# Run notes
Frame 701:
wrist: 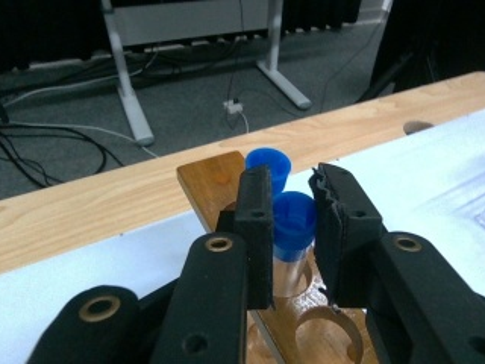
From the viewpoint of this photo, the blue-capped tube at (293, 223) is 8.8 cm away.
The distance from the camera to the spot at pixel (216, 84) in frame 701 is 170.9 cm.
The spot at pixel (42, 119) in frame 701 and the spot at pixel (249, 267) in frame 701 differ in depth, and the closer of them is the spot at pixel (249, 267) in frame 701.
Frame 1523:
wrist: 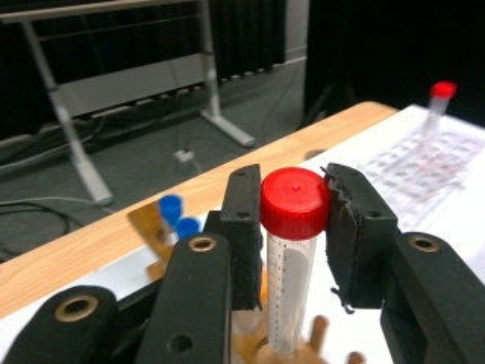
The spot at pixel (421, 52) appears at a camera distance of 111.4 cm.
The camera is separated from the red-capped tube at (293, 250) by 9.4 cm.
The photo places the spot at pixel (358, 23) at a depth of 135.9 cm.
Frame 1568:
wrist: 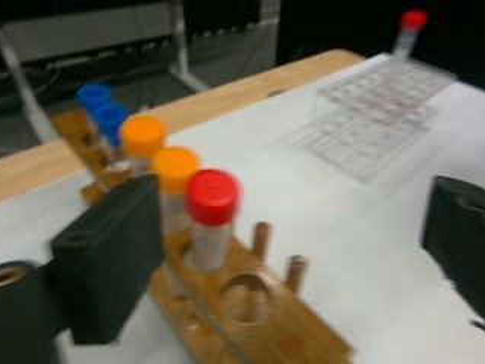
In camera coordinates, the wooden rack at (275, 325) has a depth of 13.3 cm.
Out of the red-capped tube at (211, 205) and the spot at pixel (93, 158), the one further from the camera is the spot at pixel (93, 158).
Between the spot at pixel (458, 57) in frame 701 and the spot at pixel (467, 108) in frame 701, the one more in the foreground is the spot at pixel (467, 108) in frame 701.
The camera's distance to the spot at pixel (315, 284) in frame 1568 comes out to 24.2 cm.
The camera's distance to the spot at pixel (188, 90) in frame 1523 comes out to 232.7 cm.
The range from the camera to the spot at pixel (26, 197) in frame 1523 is 147.2 cm.
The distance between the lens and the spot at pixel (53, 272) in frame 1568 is 6.4 cm.
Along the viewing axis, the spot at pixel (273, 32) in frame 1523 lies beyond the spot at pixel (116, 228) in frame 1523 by 204.8 cm.
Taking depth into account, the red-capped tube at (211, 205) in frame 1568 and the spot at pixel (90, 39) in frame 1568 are 167.6 cm apart.
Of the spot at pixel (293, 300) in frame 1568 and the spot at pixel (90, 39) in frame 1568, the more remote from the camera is the spot at pixel (90, 39) in frame 1568.
